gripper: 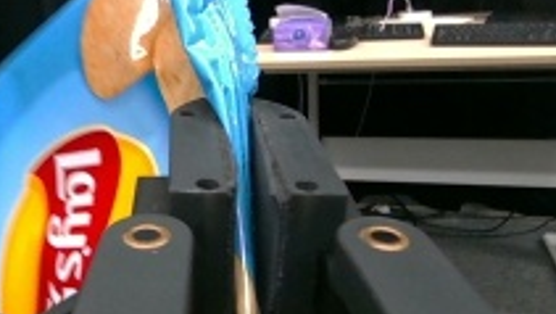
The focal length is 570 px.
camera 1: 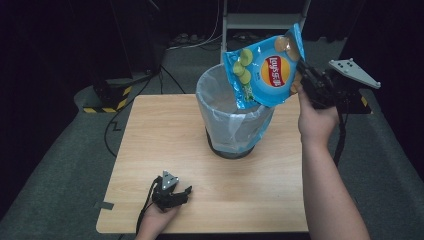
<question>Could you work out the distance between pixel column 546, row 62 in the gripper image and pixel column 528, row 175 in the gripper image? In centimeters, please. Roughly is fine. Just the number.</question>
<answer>62</answer>
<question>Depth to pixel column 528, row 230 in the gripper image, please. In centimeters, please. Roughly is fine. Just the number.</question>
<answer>211</answer>
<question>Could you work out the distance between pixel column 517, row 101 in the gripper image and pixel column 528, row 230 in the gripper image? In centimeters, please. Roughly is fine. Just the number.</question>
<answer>49</answer>
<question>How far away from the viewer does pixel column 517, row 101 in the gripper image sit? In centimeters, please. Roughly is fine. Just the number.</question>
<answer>187</answer>
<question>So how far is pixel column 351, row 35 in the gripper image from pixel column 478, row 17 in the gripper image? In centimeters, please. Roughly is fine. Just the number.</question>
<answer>38</answer>
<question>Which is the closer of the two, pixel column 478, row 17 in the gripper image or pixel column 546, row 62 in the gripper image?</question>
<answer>pixel column 546, row 62 in the gripper image</answer>
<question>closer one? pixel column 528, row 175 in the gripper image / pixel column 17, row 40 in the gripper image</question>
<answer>pixel column 17, row 40 in the gripper image</answer>
